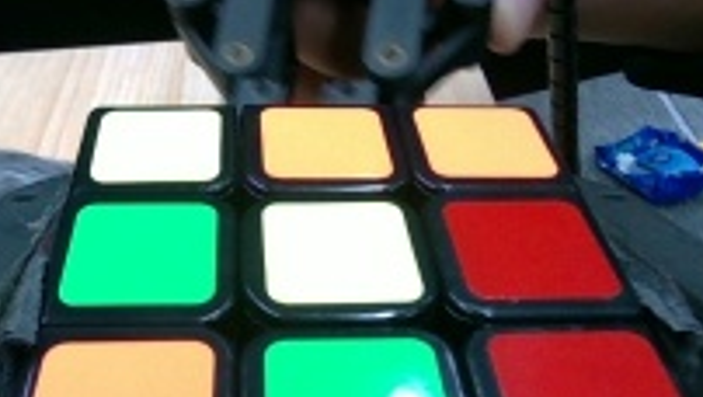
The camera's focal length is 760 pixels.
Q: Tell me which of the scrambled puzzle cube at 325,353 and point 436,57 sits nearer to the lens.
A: The scrambled puzzle cube at 325,353.
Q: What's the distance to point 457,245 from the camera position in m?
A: About 0.080 metres.
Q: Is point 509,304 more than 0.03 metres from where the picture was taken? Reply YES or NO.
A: YES.
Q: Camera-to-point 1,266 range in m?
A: About 0.075 metres.
